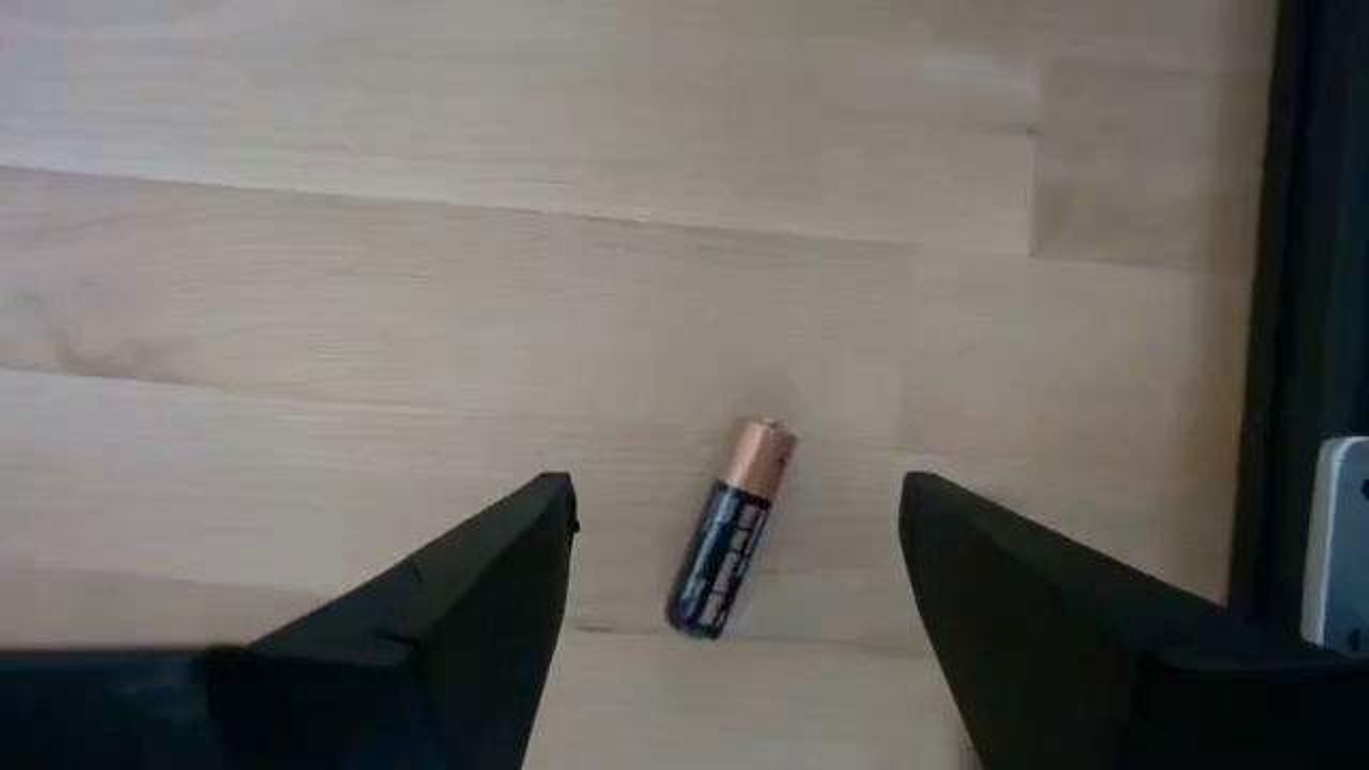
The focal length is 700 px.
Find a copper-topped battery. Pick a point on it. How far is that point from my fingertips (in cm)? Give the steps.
Where the fingertips would meet: pixel (749, 503), depth ≈ 10.9 cm
Copper-topped battery: pixel (766, 441), depth ≈ 16.0 cm
Forward = object depth − fingertip depth = 16.0 − 10.9 = 5.1 cm
Right of the fingertips ≈ 0.9 cm
Down from the fingertips ≈ -0.5 cm
Total distance = √(forward² + right² + down²) = √(5.1² + 0.9² + (-0.5)²) = 5.2 cm
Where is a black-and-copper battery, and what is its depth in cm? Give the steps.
Location: (739, 503)
Edge pixels: (687, 634), (772, 421)
Apparent span = √((772 − 687)² + (634 − 421)²) = 229 px
Real span ≈ 5.1 cm
Depth = focal length × real span ÷ apparent span = 700 × 5.1 ÷ 229 = 15.6 cm
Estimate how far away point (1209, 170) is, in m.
0.16
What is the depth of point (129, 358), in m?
0.17
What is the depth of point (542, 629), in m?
0.09
